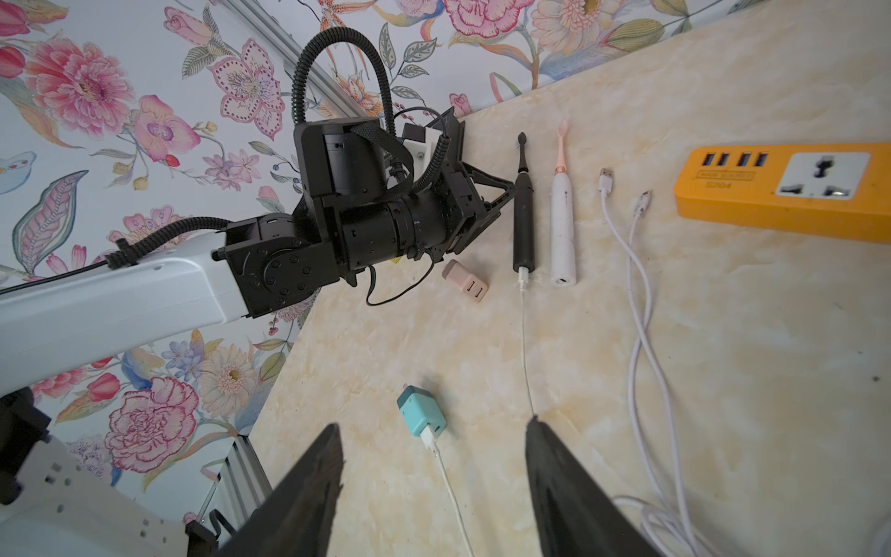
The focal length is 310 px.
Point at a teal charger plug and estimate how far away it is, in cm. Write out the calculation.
Location: (416, 403)
Endpoints: (405, 420), (437, 403)
Span in the image = sqrt((437 - 405)^2 + (420 - 403)^2) = 36 px
True span: about 3.9 cm
Distance from the camera = focal length * true span / span in the image = 310 * 3.9 / 36 = 33.6 cm
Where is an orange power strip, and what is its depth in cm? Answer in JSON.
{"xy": [765, 186], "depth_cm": 22.6}
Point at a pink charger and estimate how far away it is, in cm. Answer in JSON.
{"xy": [456, 273], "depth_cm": 38.3}
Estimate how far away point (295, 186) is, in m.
0.73
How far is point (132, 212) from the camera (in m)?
0.55
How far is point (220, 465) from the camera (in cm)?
65.7
